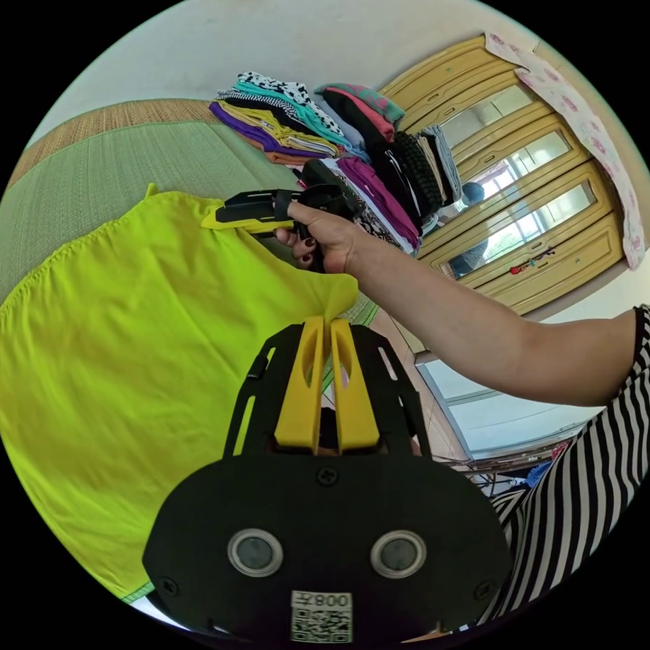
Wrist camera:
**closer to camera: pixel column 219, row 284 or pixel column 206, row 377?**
Pixel column 206, row 377

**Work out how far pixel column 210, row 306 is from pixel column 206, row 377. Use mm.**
78 millimeters

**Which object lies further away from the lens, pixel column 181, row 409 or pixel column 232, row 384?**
Pixel column 232, row 384

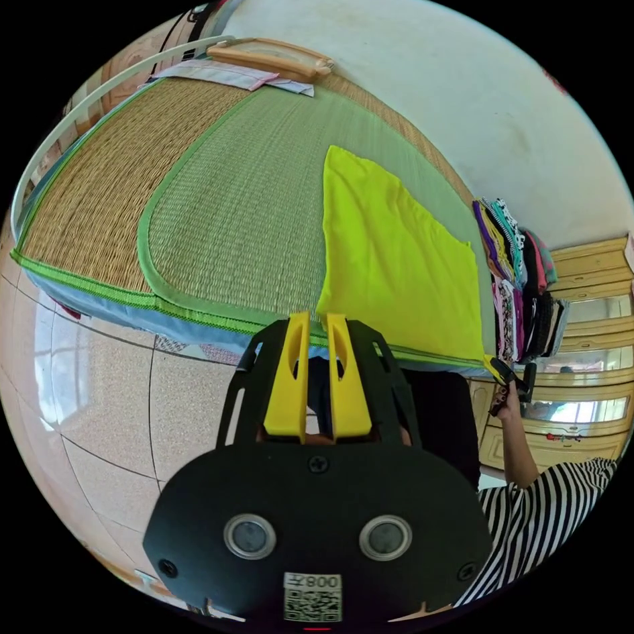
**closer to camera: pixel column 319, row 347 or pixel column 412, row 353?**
Pixel column 319, row 347

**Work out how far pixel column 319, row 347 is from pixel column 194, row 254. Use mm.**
187 millimeters

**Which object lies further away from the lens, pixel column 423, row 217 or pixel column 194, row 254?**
Pixel column 423, row 217

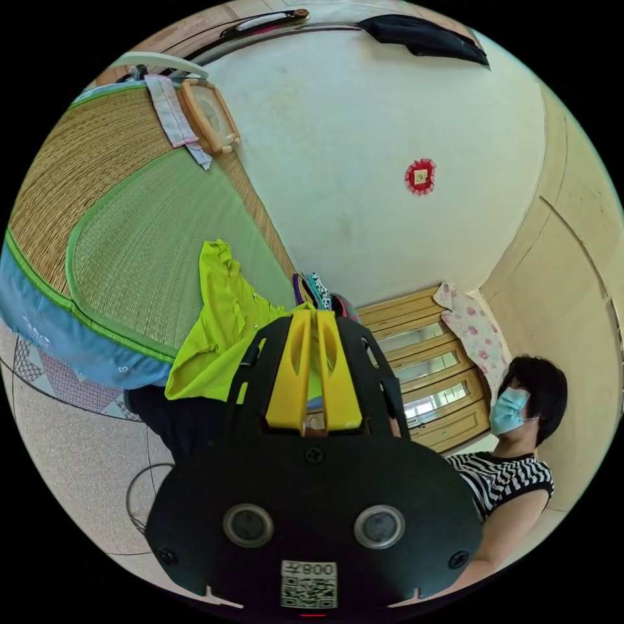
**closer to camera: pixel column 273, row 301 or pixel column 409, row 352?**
Pixel column 273, row 301

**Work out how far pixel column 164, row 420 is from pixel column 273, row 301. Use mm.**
675 millimeters

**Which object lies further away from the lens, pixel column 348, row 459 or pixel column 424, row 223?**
Pixel column 424, row 223

